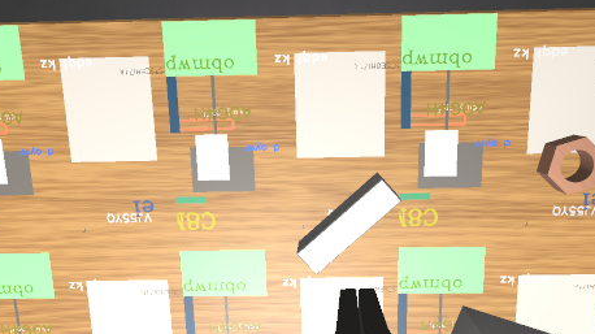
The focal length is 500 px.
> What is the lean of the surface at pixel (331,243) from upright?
90 deg
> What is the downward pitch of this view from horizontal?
81 deg
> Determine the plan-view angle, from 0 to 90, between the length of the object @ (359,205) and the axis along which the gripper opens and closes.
41 deg
